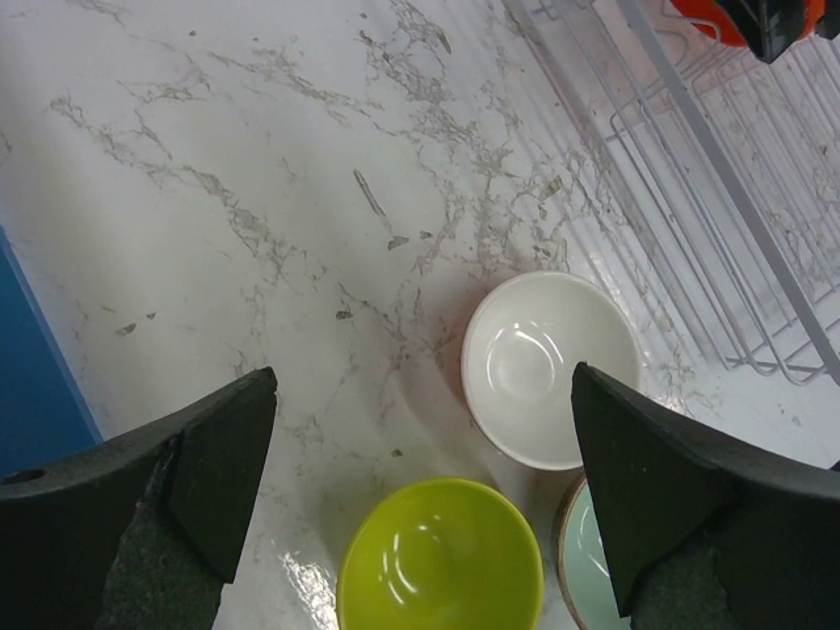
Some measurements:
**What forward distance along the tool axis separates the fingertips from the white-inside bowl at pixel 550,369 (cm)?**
11.2 cm

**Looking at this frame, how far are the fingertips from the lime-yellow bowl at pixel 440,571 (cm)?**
20.0 cm

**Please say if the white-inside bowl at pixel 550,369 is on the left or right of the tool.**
right

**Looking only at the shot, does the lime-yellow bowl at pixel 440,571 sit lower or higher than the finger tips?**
lower

